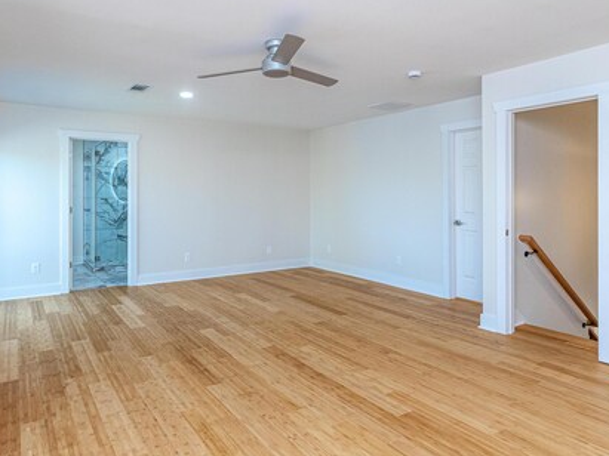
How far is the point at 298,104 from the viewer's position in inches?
215

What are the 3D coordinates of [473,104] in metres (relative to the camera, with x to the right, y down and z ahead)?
(2.02, -1.49, 5.12)

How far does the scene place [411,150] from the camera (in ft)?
19.6

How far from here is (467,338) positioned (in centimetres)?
400

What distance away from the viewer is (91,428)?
8.40ft

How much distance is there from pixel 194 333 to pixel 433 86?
3.51 metres

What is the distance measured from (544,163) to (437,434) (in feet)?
10.8

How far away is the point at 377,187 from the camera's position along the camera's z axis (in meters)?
6.59

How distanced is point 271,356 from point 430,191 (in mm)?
3233

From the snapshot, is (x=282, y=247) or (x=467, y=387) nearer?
(x=467, y=387)

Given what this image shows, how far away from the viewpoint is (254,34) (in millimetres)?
3110

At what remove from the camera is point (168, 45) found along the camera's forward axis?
3.36 m

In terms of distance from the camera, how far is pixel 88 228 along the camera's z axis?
8111 mm

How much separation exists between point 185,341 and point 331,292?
2351 mm

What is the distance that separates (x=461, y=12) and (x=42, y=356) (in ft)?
13.4

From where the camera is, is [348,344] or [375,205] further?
[375,205]

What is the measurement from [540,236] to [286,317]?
9.20ft

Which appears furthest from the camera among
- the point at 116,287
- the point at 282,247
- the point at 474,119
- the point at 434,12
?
the point at 282,247

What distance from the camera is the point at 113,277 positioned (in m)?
7.23

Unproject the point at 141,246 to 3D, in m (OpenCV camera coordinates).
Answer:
(-2.35, 0.25, 6.46)

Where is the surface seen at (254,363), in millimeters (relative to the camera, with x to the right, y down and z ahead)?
(-388, 1046, 3498)

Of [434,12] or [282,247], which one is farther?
[282,247]

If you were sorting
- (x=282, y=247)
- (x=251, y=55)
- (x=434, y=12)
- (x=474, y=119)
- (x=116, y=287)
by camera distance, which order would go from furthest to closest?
(x=282, y=247) > (x=116, y=287) > (x=474, y=119) > (x=251, y=55) > (x=434, y=12)
